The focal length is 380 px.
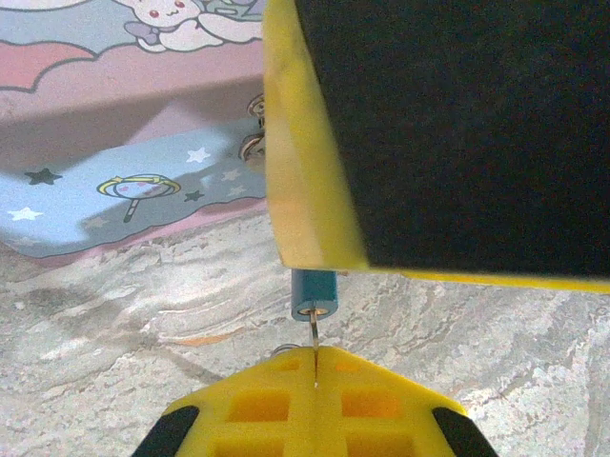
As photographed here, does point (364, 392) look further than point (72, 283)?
No

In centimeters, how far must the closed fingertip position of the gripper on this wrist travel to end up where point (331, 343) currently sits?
4.3

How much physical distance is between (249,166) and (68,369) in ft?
0.28

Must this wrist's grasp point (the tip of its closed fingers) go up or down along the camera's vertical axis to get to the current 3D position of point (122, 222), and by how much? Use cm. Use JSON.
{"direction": "up", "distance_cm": 3.7}

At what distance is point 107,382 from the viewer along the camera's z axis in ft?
0.38

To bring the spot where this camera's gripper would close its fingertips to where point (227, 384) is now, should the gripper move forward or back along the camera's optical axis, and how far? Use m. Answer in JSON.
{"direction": "back", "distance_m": 0.021}

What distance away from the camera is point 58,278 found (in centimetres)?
12.5

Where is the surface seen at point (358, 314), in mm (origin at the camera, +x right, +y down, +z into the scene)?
(19, 32, 141)

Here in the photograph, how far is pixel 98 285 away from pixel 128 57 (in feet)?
0.27

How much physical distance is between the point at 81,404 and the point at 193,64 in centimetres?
10.4

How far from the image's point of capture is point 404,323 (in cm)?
14.4

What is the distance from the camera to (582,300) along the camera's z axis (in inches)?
6.50

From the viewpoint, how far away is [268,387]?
71 mm

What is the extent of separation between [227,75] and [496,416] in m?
0.14

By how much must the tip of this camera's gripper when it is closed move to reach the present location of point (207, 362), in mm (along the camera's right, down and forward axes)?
(-35, 9, 31)

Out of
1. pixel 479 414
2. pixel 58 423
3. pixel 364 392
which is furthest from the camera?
pixel 479 414

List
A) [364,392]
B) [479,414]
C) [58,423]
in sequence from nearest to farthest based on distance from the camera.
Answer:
[364,392] → [58,423] → [479,414]

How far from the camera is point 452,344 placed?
0.14m

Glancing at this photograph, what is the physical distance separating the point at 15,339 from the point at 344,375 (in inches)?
4.20

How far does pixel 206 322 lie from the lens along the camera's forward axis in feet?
0.42

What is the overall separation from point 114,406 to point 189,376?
0.02 metres

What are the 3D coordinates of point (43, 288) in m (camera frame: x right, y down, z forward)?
(-0.088, 0.020, 0.123)

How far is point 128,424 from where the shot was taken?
113 mm

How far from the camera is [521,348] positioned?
0.15 metres

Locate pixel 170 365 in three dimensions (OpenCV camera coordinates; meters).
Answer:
(-0.046, 0.044, 0.121)

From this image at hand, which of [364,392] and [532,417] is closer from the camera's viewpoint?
[364,392]
